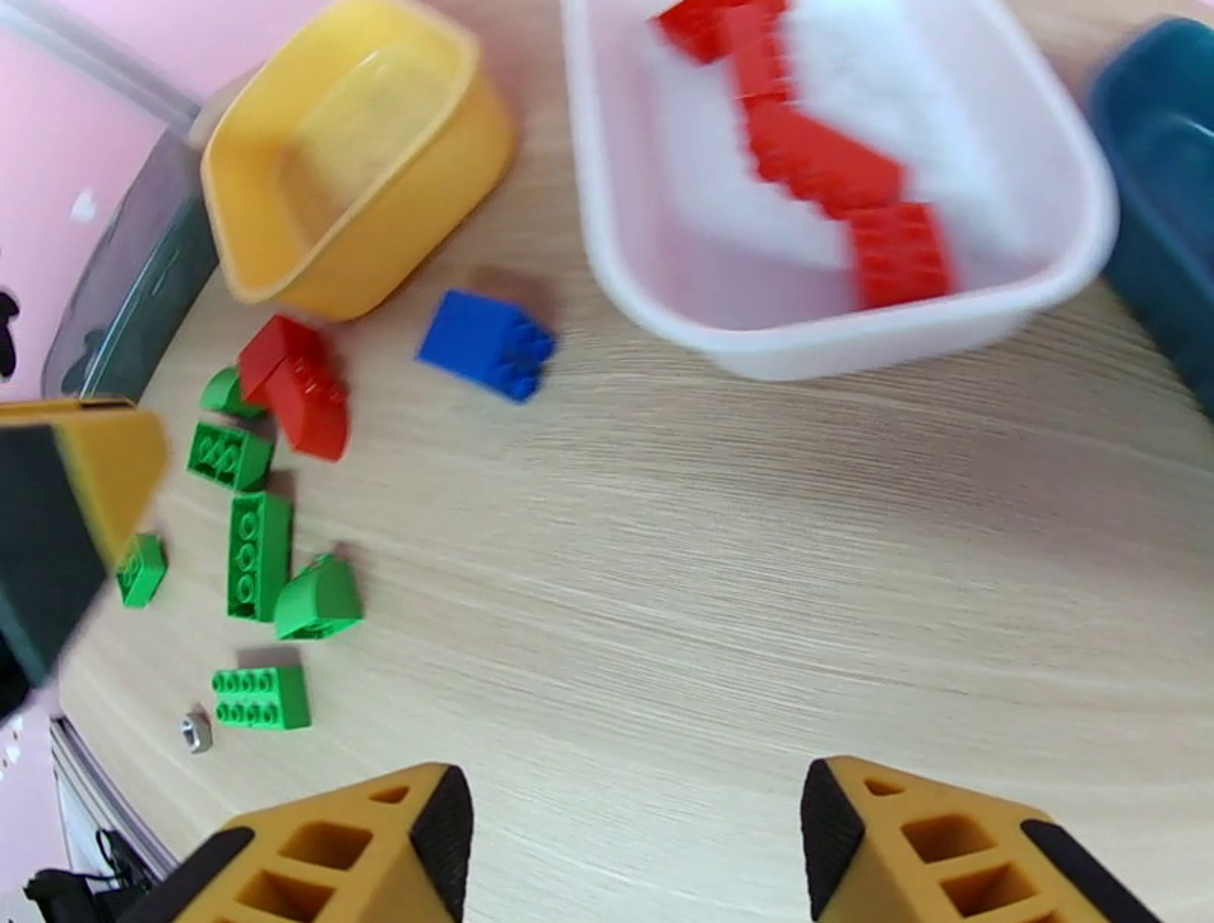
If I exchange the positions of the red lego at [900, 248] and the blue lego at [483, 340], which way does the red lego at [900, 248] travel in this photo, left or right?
left
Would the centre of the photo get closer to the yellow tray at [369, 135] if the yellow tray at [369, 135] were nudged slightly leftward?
no
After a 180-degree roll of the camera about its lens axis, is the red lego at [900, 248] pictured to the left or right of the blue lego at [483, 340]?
left
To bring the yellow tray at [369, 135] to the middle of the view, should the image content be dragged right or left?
right
